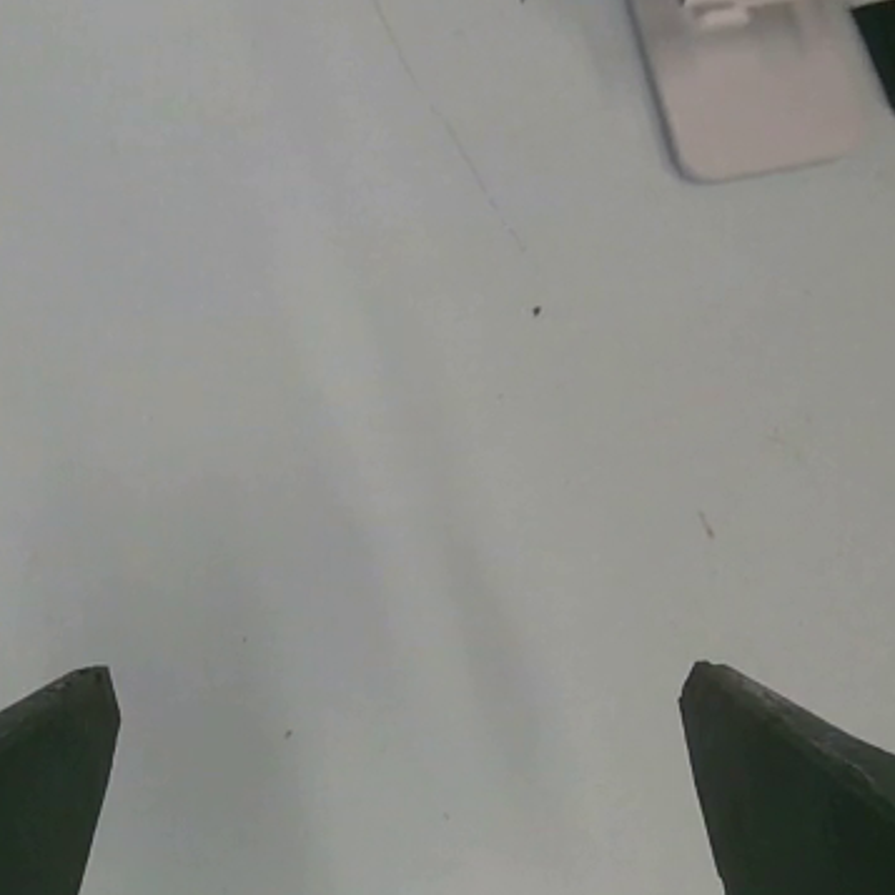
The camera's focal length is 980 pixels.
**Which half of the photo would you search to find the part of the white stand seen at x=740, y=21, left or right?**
right

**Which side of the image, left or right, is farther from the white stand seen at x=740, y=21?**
left

